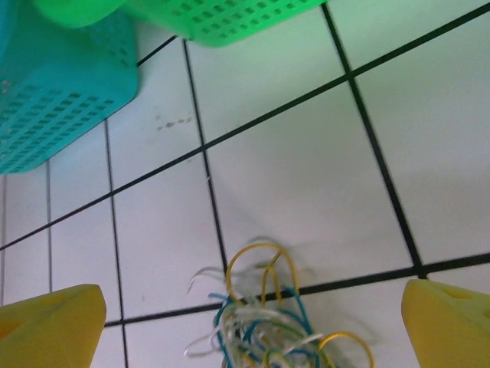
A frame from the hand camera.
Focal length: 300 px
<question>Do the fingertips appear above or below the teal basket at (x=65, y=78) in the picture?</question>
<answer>below</answer>
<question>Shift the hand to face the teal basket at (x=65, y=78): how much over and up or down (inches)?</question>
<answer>4.5 left / 2.0 up</answer>
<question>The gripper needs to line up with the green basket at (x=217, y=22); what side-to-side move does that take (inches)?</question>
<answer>0.7 left</answer>
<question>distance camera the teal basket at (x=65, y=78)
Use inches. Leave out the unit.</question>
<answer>7.4</answer>
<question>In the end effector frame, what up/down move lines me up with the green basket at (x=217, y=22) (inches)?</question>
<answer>3.1 up</answer>
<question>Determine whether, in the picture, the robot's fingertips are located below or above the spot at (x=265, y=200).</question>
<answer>below</answer>
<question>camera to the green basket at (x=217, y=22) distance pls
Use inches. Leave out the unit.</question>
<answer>6.9</answer>
